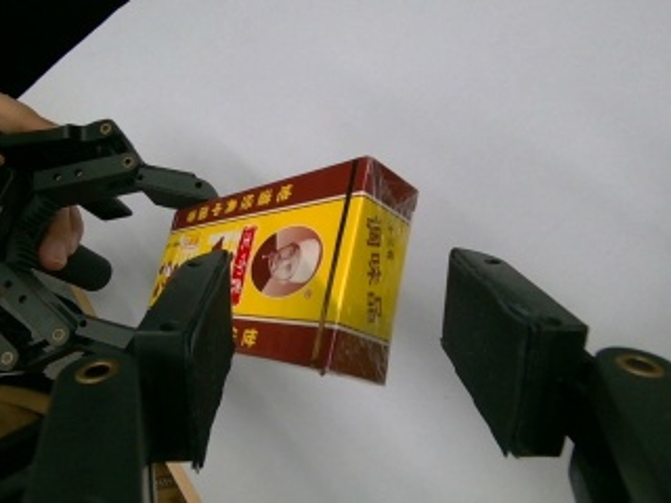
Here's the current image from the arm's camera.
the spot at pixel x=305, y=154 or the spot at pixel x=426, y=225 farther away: the spot at pixel x=305, y=154
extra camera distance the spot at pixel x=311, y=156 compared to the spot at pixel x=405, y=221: 181 mm
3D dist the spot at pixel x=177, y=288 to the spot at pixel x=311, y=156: 254 mm
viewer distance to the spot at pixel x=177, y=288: 80 mm
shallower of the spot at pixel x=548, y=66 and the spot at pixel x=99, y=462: the spot at pixel x=99, y=462
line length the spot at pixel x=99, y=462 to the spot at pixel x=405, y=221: 110 mm
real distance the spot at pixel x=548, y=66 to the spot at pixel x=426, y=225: 134 mm
